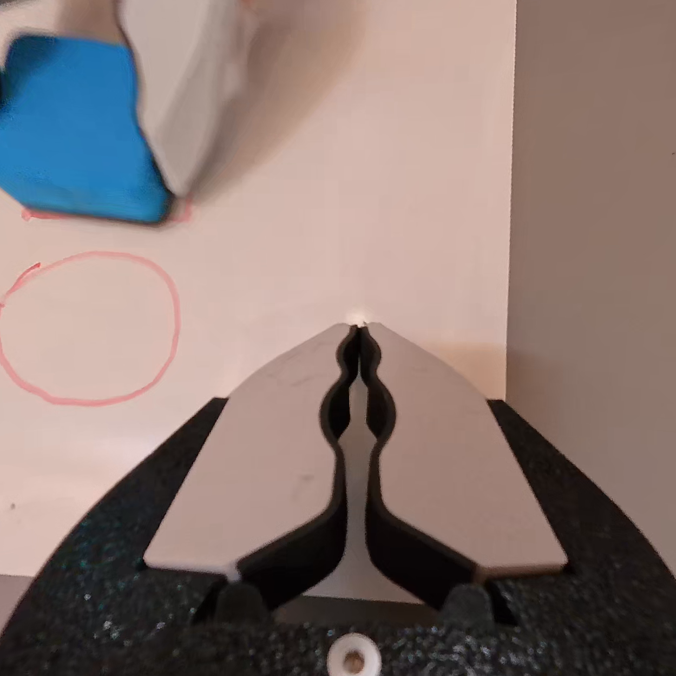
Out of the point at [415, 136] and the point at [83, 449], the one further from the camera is the point at [415, 136].
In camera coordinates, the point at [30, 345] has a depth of 0.15 metres.
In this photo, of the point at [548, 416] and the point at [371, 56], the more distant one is the point at [371, 56].
